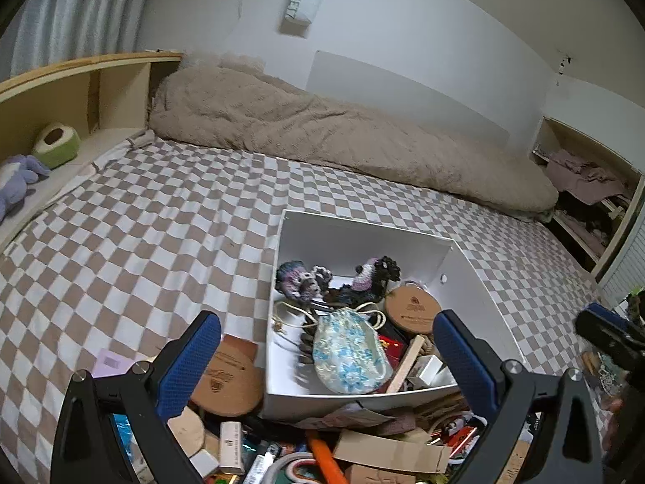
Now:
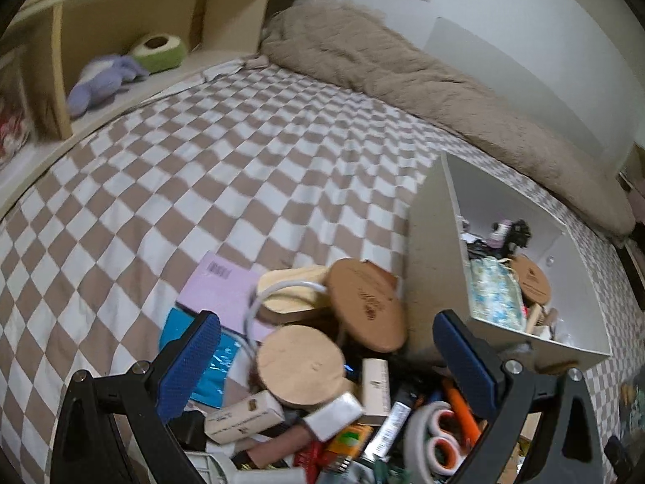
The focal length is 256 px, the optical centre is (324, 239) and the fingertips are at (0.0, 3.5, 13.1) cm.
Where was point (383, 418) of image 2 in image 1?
[241, 469]
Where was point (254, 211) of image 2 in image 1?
[133, 305]
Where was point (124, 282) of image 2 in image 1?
[53, 378]
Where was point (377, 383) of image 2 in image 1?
[231, 441]
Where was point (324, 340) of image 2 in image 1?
[187, 411]
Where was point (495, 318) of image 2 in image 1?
[342, 373]
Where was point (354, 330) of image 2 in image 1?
[200, 403]
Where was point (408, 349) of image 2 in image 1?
[261, 410]
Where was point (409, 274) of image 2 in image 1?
[267, 339]
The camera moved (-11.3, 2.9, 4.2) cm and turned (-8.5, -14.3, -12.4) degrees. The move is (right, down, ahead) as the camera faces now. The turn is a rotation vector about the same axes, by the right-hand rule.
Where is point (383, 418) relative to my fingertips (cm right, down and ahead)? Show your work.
Match in image 1: (241, 469)
Lens distortion: too large to triangulate
Depth by eye ≈ 14.7 cm
Right of the camera ≈ 4.2 cm
Down from the camera ≈ 12.9 cm
From the fingertips = (right, down, depth) - fingertips = (4.2, 12.9, 14.7) - (0.0, 3.5, 13.1) = (4.2, 9.4, 1.6) cm
Between the fingers? no
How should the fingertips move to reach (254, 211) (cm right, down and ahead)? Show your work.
Match in image 1: (133, 305)
Lens distortion: too large to triangulate
Depth by eye ≈ 29.1 cm
Right of the camera ≈ -8.1 cm
Down from the camera ≈ -3.3 cm
From the fingertips = (right, down, depth) - fingertips = (-8.1, -3.3, 29.1) - (0.0, 3.5, 13.1) = (-8.1, -6.8, 16.0) cm
Between the fingers? no
